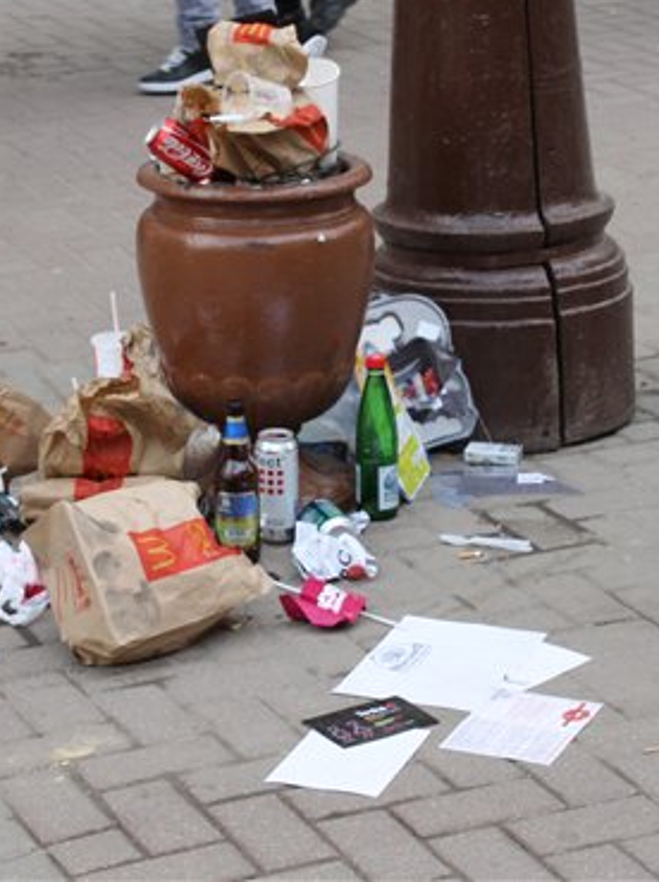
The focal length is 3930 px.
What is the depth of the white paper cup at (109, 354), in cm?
944.5
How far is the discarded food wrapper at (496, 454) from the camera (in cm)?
927.5
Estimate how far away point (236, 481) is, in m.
8.375
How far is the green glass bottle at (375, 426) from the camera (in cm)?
879.5
